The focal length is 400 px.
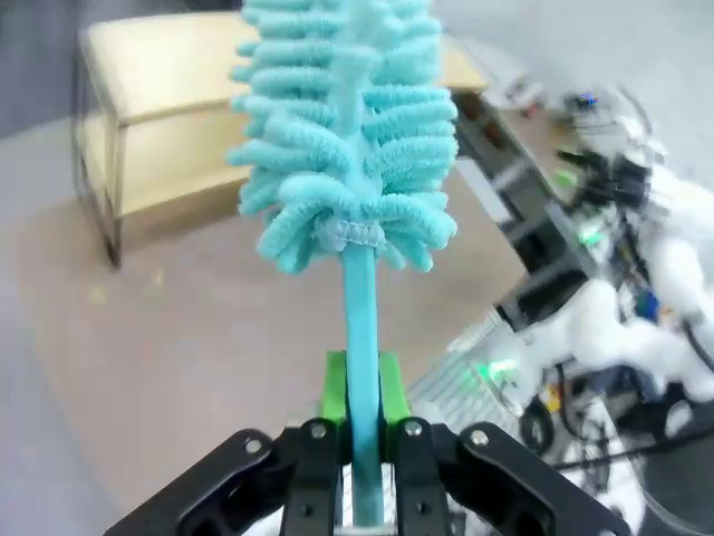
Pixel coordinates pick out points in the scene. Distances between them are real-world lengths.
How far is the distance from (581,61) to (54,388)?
12.832ft

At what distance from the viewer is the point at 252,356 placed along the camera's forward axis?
0.654 meters

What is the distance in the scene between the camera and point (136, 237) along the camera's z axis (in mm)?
633

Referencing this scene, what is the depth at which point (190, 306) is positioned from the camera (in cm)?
63.5

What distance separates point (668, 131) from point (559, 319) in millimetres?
2910

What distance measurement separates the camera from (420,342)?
849 millimetres

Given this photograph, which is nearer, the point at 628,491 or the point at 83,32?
the point at 83,32

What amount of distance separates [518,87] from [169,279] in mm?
2267

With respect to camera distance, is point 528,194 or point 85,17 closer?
point 85,17

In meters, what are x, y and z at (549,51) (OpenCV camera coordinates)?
(1.711, -1.982, 2.953)

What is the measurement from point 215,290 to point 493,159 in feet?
10.735

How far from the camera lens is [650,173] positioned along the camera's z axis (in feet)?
1.735

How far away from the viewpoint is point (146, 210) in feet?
1.662

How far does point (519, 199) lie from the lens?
3.250 metres

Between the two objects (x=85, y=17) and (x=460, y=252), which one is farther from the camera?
(x=85, y=17)

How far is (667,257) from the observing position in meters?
0.552

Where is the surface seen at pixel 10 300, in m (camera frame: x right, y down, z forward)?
(-0.548, 0.042, 0.469)
